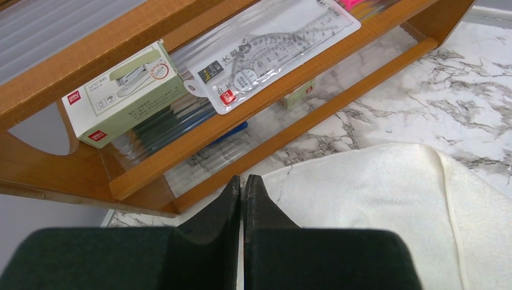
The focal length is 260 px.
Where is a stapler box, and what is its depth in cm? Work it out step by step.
Pixel: (118, 99)
Edge pixels: (73, 128), (172, 68)
Apparent size = √((172 - 73)² + (128 - 68)²) = 116 px
Real size ≈ 10.8 cm
Depth = focal length × real size / apparent size = 260 × 10.8 / 116 = 24.2 cm
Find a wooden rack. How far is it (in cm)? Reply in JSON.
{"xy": [84, 177], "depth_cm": 22.0}
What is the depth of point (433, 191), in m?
0.354
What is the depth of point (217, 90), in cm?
26.5
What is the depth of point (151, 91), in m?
0.244
